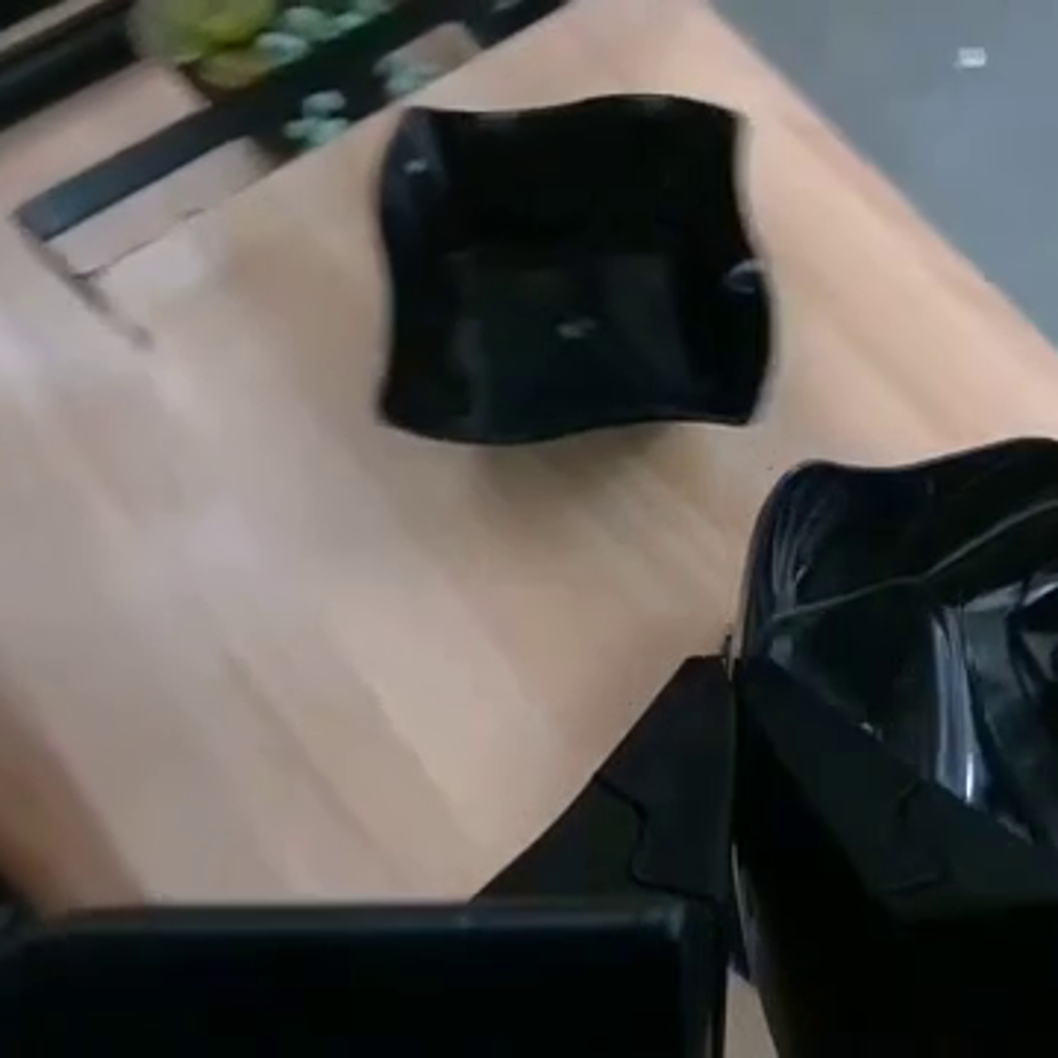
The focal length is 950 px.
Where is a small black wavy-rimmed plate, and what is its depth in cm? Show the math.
Position in the image: (568, 254)
Edges: (393, 281), (756, 257)
Apparent size = √((756 - 393)² + (281 - 257)²) = 364 px
Physical size ≈ 8.3 cm
Distance from the camera = focal length × physical size / apparent size = 950 × 8.3 / 364 = 21.7 cm
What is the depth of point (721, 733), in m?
0.08
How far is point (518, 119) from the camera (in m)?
0.23
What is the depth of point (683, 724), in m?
0.09
